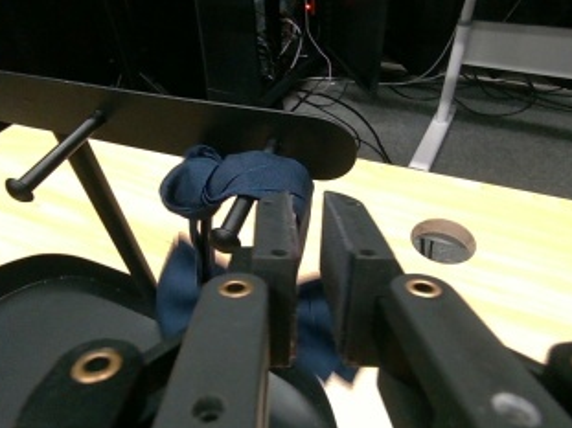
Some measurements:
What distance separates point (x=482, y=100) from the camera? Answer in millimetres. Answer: Approximately 1683 millimetres.
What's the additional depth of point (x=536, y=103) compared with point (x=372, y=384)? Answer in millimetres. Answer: Approximately 1387 millimetres.
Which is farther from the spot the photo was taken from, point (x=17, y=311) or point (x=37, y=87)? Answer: Point (x=17, y=311).
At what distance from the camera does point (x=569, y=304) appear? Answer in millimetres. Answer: Approximately 277 millimetres.
